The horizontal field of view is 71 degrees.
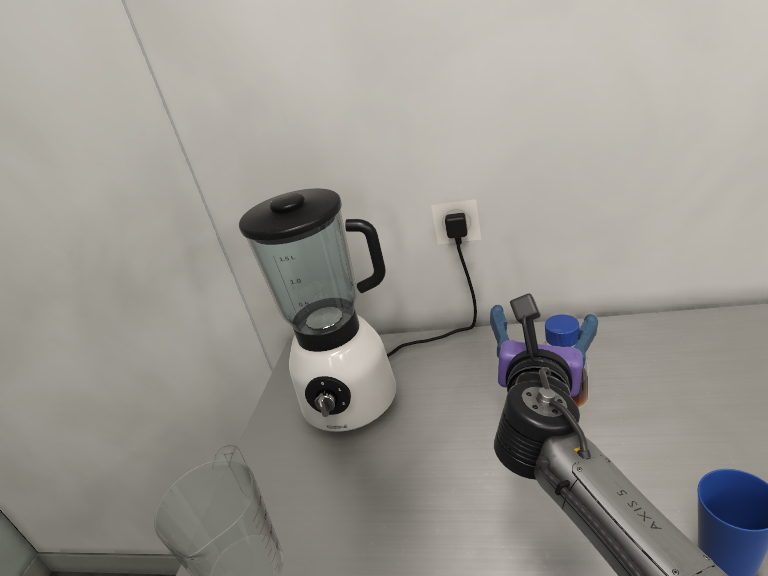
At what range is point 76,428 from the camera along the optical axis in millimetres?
1426

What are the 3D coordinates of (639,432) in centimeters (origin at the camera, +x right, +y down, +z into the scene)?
(36.1, 20.4, 76.0)

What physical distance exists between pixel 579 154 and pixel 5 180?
3.470ft

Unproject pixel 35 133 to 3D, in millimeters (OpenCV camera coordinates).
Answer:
(-632, -280, 975)

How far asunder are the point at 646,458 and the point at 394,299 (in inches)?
20.26

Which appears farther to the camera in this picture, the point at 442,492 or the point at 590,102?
the point at 590,102

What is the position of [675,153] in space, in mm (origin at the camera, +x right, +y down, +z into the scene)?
(452, -209, 835)

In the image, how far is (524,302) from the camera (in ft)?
1.829

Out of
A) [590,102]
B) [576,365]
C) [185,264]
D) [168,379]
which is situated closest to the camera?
[576,365]

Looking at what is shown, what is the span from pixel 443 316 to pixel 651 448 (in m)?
0.442

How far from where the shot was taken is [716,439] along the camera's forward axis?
725mm

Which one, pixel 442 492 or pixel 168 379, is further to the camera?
pixel 168 379

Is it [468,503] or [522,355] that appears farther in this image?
[468,503]

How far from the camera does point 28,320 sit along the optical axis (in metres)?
1.235

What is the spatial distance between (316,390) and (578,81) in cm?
60.9

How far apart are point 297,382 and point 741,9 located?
820 millimetres

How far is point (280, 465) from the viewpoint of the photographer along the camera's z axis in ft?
2.778

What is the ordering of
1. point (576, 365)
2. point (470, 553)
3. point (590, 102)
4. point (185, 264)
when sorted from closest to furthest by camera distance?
point (576, 365), point (470, 553), point (590, 102), point (185, 264)

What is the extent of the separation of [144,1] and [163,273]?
50.3 cm

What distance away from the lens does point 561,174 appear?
0.878 m

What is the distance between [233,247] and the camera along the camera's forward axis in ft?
3.432

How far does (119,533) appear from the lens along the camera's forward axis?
168.1cm

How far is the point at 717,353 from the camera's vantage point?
85.7 centimetres
